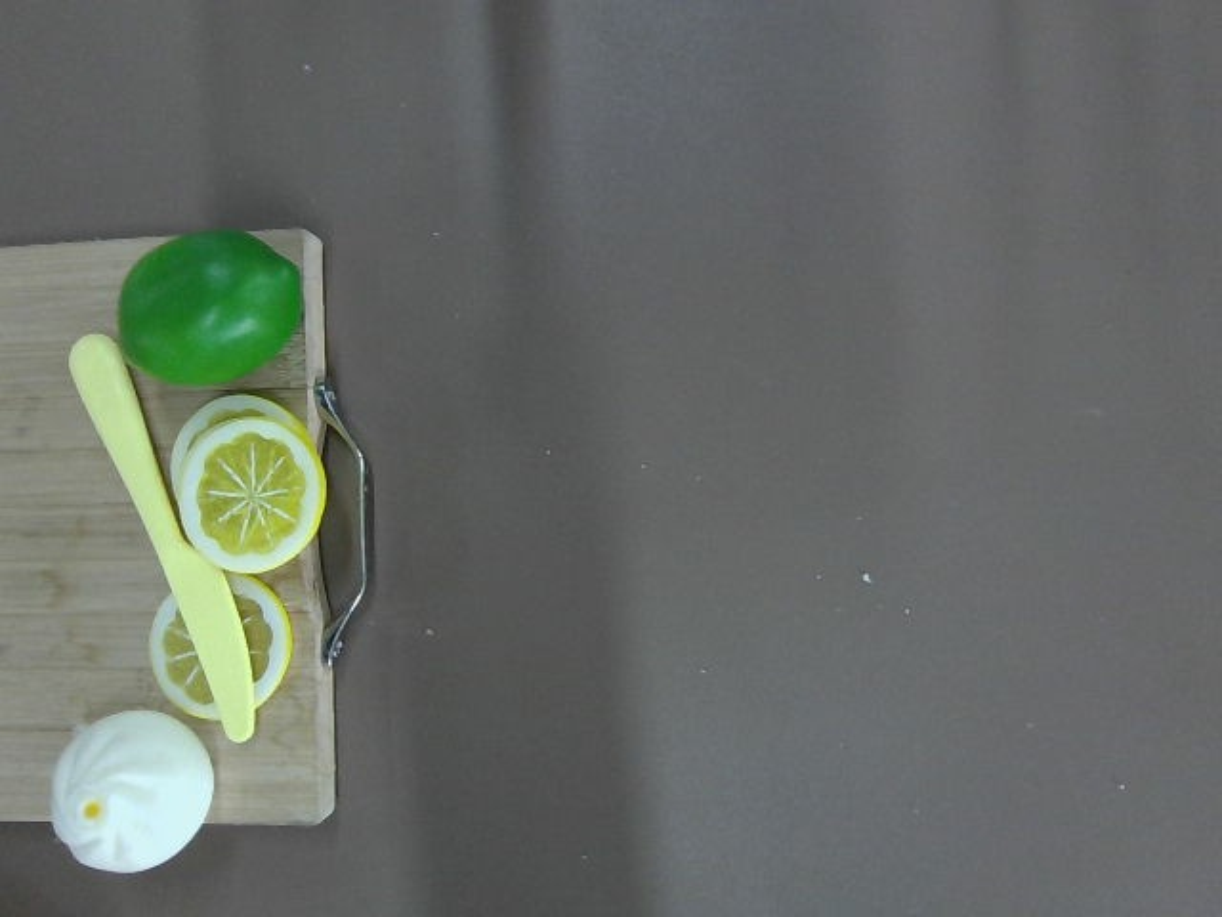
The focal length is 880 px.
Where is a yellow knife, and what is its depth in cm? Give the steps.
Location: (96, 362)
Edges: (87, 335), (253, 721)
Apparent span = sqrt((253 - 87)^2 + (721 - 335)^2) = 420 px
True span: about 16.9 cm
Distance from the camera = focal length * true span / apparent span = 880 * 16.9 / 420 = 35.4 cm
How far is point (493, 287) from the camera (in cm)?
36.4
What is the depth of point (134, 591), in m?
0.358
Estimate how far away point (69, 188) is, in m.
0.383
